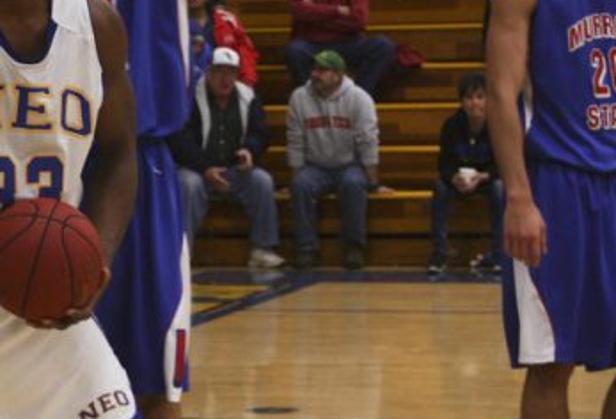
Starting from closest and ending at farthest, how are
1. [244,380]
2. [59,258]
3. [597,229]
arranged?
[59,258] → [597,229] → [244,380]

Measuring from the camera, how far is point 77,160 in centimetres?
395

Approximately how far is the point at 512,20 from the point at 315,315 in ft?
18.7

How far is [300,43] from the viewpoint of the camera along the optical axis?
47.1 feet

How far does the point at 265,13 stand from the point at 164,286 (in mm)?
11589

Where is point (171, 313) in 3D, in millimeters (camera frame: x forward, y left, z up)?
(4390, 273, -208)

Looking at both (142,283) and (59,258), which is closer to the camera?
(59,258)

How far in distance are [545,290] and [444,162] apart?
766 cm

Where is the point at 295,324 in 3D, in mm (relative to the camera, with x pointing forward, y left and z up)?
(10456, 59, -545)

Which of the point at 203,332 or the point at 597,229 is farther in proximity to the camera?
the point at 203,332

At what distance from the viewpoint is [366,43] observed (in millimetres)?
14392

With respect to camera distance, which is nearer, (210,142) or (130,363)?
(130,363)

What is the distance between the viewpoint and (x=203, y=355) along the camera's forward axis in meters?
9.35

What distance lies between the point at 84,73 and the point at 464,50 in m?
11.2

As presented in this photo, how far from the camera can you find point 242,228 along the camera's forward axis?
44.0 ft

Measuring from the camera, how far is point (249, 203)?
43.0 ft

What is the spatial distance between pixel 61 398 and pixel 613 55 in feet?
6.31

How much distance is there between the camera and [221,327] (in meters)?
10.3

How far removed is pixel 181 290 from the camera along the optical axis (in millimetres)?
4435

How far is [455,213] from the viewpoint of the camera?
42.9 ft

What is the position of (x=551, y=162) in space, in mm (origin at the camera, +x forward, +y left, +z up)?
(5249, -575, 111)

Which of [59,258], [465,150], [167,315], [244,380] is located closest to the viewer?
[59,258]

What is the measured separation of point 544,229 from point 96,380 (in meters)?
1.53
